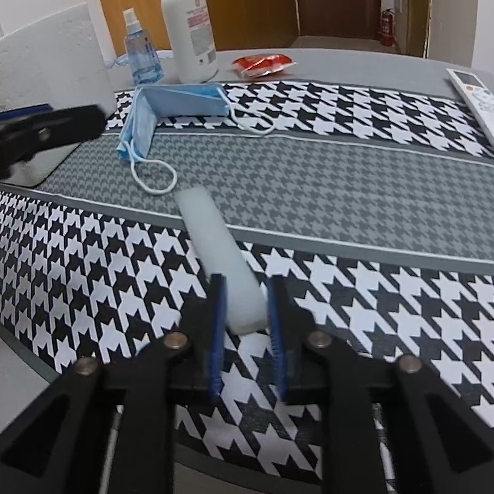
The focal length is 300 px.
Query: Determine the physical width of the white foam bar at <217, 249>. Measure in centimeters. Digits only.
Result: 2.2
Query: How far into the scene is the red snack packet at <252, 66>, counting from the camera, in centimeters? Digits only.
Result: 33.7
Query: I'd like to know the distance between the red snack packet at <252, 66> and the white foam bar at <217, 249>. Measure in centimeters. Digits only.
Result: 26.5
Query: Need depth of the face mask at <154, 104> from the camera. Measure in centimeters. Digits only.
Result: 29.2
